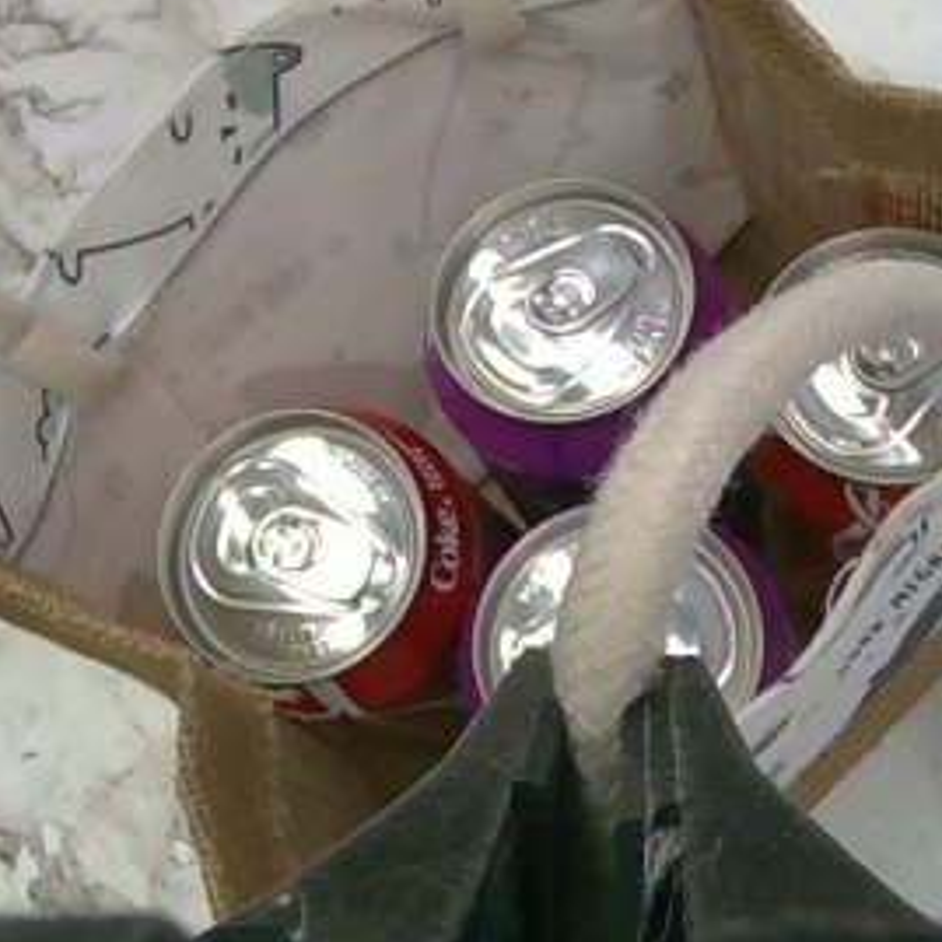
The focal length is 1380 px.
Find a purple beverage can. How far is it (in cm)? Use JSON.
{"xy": [576, 292], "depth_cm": 27.8}
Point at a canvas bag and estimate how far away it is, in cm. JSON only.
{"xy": [590, 29], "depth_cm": 29.3}
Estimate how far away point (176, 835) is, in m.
0.37
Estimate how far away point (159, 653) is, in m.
0.23
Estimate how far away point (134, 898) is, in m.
0.37
